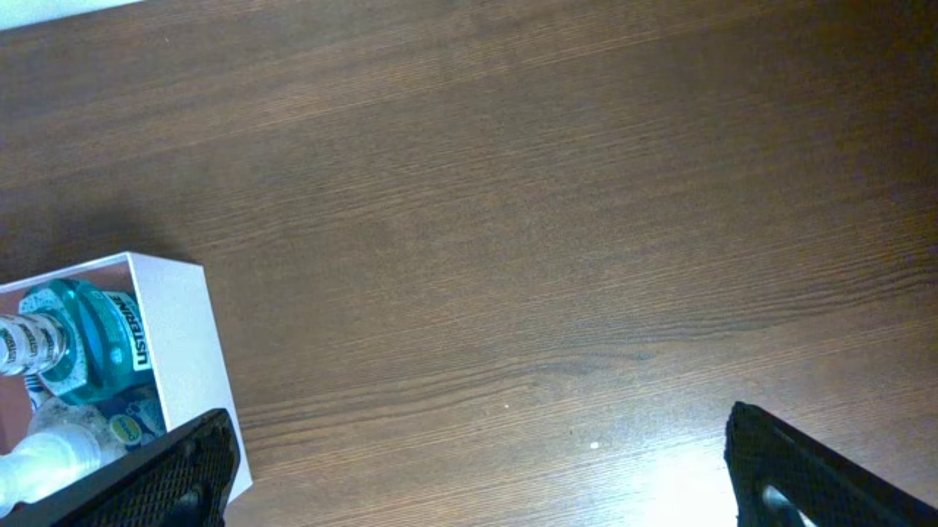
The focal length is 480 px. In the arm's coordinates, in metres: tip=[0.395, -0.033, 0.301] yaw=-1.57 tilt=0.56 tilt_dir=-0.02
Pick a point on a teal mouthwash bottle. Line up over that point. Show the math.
Teal mouthwash bottle: at (74, 341)
Spot straight below the gripper: (462, 351)
Offset right in the image ≈ -0.229 m
Offset up in the image ≈ 0.010 m
Image right, in the arm's axes = (cos(yaw), sin(yaw)) = (cos(-1.57), sin(-1.57)) = (0.001, -1.000)
Image up, in the arm's axes = (-sin(yaw), cos(yaw)) = (1.000, 0.001)
Move = offset right × image right + offset up × image up = -0.229 × (0.001, -1.000) + 0.010 × (1.000, 0.001) = (0.010, 0.229) m
Goal = tip + move = (0.395, -0.033) + (0.010, 0.229) = (0.405, 0.196) m
Length of the move = √(0.010² + 0.229²) = 0.229 m
Lined up before moving (within 0.02 m)? 0.229 ≥ 0.02, so no
